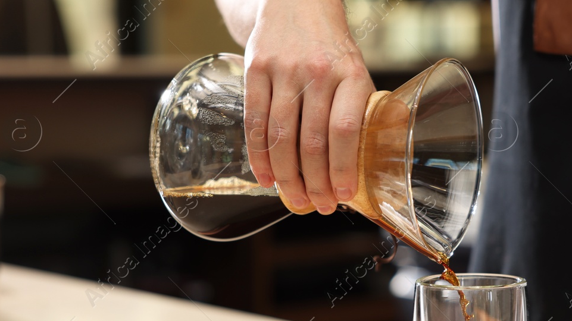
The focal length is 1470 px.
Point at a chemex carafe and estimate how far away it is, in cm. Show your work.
Pixel: (391, 156)
Edge pixels: (150, 150), (479, 161)
Size in pixels = sqrt((479 - 150)^2 + (161 - 150)^2) = 329 px
Actual size: about 21.9 cm
Depth = focal length * actual size / size in pixels = 1470 * 21.9 / 329 = 97.9 cm
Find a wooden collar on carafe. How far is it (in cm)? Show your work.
Pixel: (361, 189)
Edge pixels: (312, 212), (388, 91)
Size in pixels = sqrt((388 - 312)^2 + (212 - 91)^2) = 143 px
Actual size: about 9.3 cm
Depth = focal length * actual size / size in pixels = 1470 * 9.3 / 143 = 95.6 cm
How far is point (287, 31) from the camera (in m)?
1.023
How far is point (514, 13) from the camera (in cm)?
129.4
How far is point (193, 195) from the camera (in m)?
1.030
